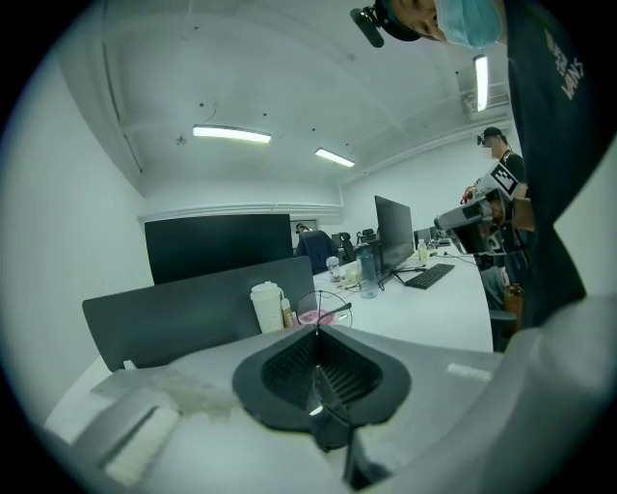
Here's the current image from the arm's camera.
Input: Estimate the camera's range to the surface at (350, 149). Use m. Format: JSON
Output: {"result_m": 3.3}
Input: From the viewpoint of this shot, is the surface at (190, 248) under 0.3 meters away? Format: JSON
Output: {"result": false}
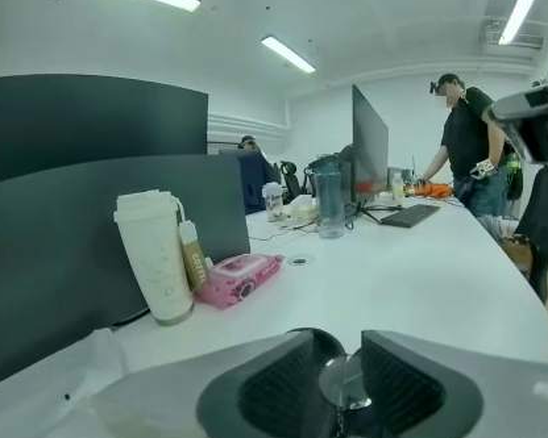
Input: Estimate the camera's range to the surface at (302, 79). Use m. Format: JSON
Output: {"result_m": 3.8}
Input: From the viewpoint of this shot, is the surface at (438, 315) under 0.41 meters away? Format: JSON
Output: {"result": true}
